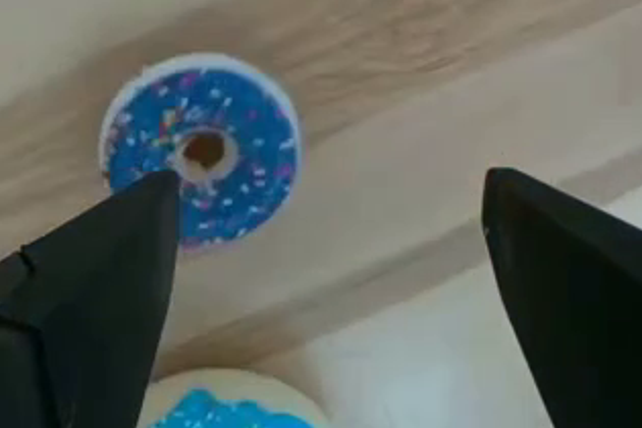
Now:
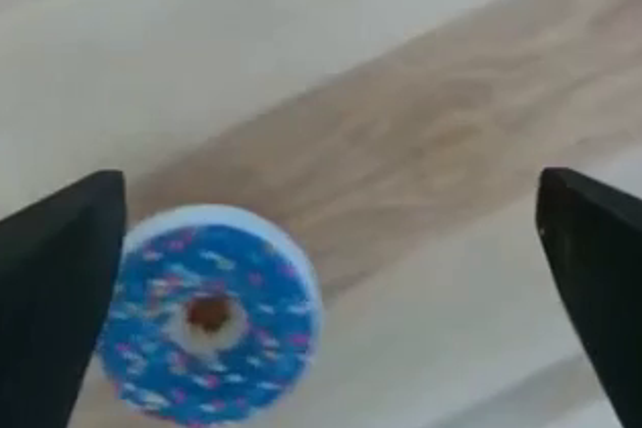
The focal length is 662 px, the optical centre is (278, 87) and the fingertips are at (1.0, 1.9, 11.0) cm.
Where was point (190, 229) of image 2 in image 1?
[196, 71]
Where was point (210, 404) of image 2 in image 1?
[205, 223]
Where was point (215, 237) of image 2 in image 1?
[216, 79]
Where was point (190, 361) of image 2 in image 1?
[189, 187]
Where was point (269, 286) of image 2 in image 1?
[261, 122]
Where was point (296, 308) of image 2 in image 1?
[283, 144]
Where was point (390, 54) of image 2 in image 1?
out of view
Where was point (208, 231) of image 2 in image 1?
[211, 73]
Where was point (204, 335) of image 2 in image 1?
[201, 169]
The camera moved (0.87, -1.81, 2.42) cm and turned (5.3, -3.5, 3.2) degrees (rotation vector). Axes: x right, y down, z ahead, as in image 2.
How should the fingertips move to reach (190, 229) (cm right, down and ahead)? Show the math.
Same point in image 1: (196, 71)
Lens distortion: small
Corrected for the turn = (196, 71) rotated by (-5.3, 3.5, -3.2) degrees = (238, 136)
Disparity in y = 136 - 229 = -93 px
Pixels from centre = 136 - 87 = 49 px
Depth = (focal length * move down - pixels from centre * move ahead) / disparity = (662 * (-1.81) - 49 * 2.42) / (-93) = (-1198.22 - 118.58) / (-93) = -1316.8 / (-93) = 14.2 cm
Right of the camera = (x - centre x) * depth / focal length = (190 - 278) * 14.2 / 662 = -1.9 cm
Down from the camera = (y - centre y) * depth / focal length = (229 - 87) * 14.2 / 662 = 3.0 cm
Offset = (right, down, depth) - fingertips = (-1.9, 3.0, 14.2) - (1.0, 1.9, 11.0) = (-2.9, 1.1, 3.2) cm
Between the fingers? no
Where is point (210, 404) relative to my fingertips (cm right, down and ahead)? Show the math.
Same point in image 1: (205, 223)
Lens distortion: small
Corrected for the turn = (205, 223) rotated by (-5.3, 3.5, -3.2) degrees = (254, 290)
Disparity in y = 290 - 404 = -114 px
Pixels from centre = 290 - 87 = 203 px
Depth = (focal length * move down - pixels from centre * move ahead) / disparity = (662 * (-1.81) - 203 * 2.42) / (-114) = (-1198.22 - 491.26) / (-114) = -1689.48 / (-114) = 14.8 cm
Right of the camera = (x - centre x) * depth / focal length = (210 - 278) * 14.8 / 662 = -1.5 cm
Down from the camera = (y - centre y) * depth / focal length = (404 - 87) * 14.8 / 662 = 7.1 cm
Offset = (right, down, depth) - fingertips = (-1.5, 7.1, 14.8) - (1.0, 1.9, 11.0) = (-2.5, 5.2, 3.8) cm
Between the fingers? no
